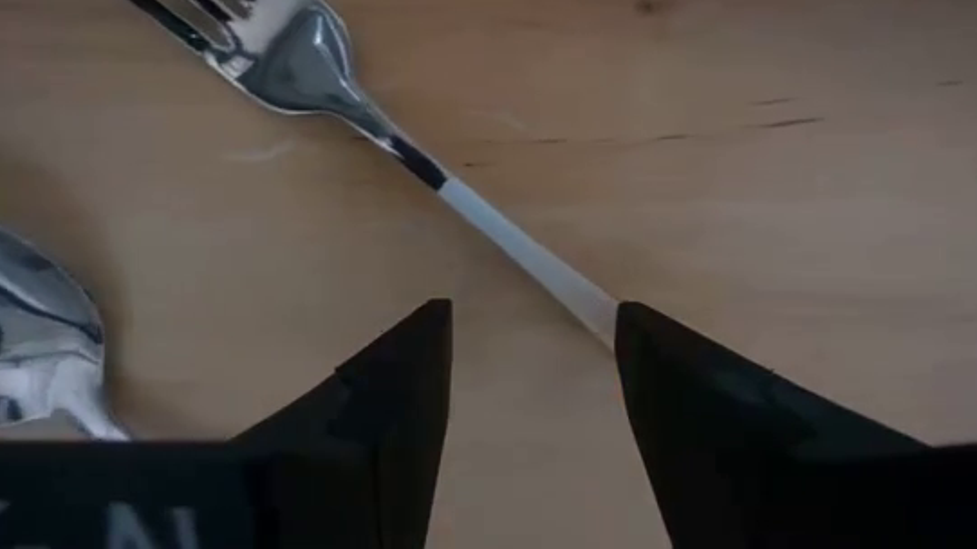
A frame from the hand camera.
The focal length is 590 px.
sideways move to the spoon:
9.2 cm left
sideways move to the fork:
4.6 cm left
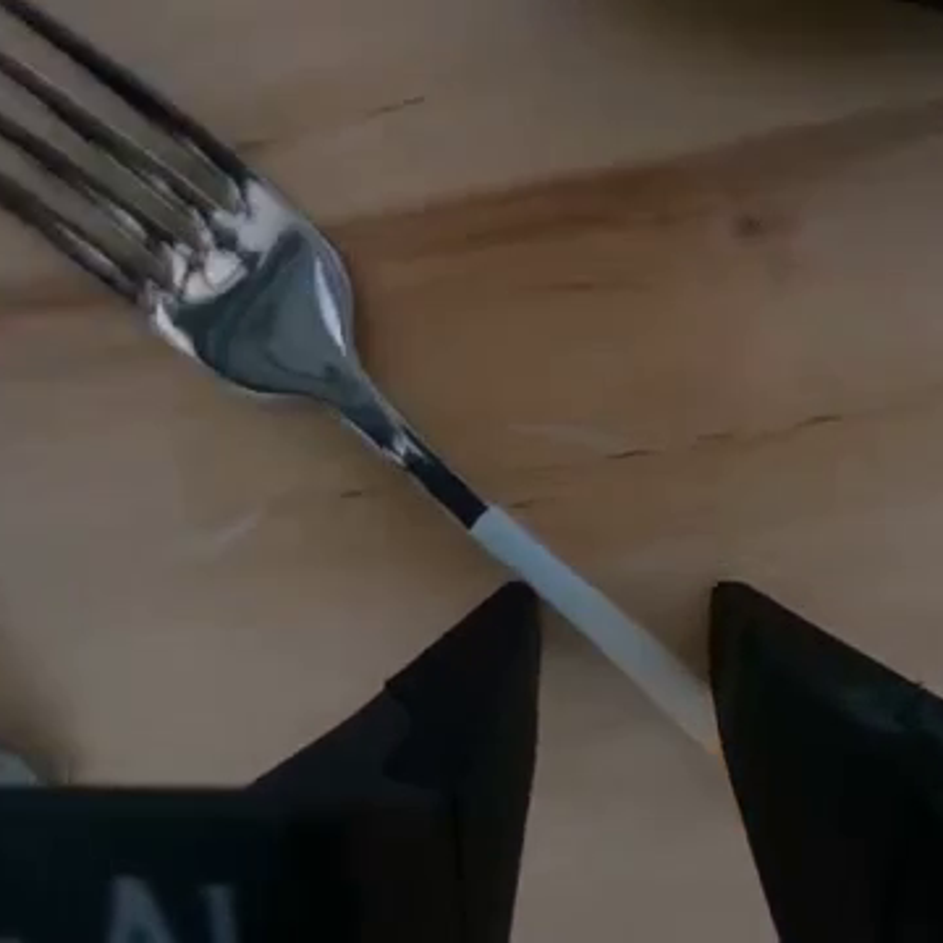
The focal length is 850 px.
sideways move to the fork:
5.2 cm left
